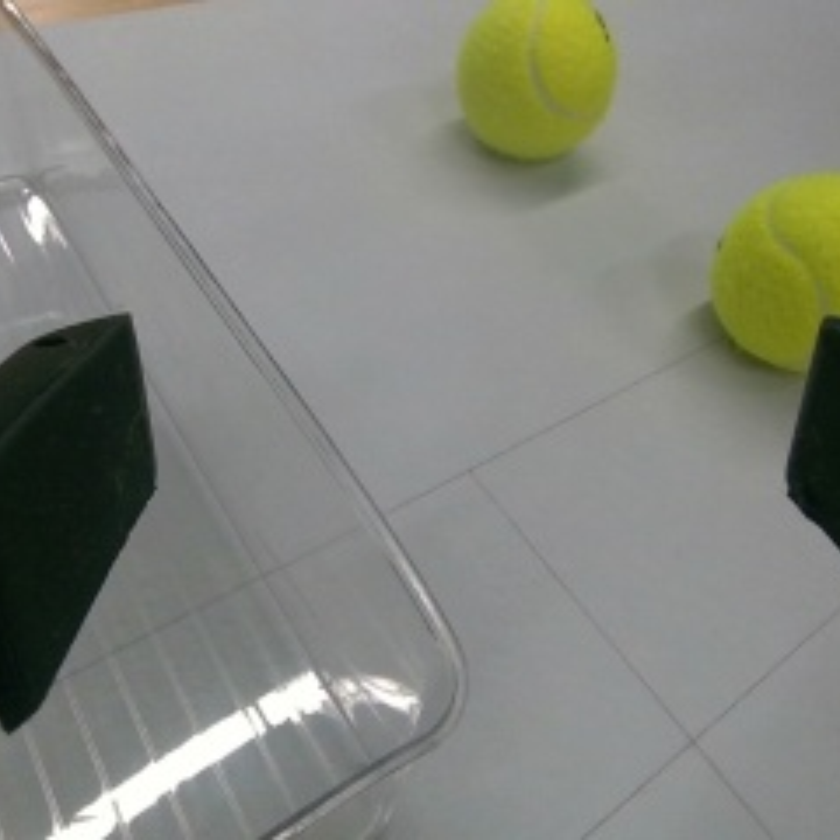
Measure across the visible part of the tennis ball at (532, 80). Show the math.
Physical span ≈ 6.3 cm
Endpoints: (456, 80), (614, 80)
Apparent span = 614 - 456 = 158 px
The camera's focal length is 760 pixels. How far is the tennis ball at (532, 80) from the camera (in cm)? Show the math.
Depth = focal length · physical span / apparent span = 760 · 6.3 / 158 = 30.3 cm
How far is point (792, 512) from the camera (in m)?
0.234
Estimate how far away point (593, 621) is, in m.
0.201
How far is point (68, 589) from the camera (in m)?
0.078
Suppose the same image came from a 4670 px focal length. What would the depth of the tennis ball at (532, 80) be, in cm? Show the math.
Depth = focal length · physical span / apparent span = 4670 · 6.3 / 158 = 186.2 cm
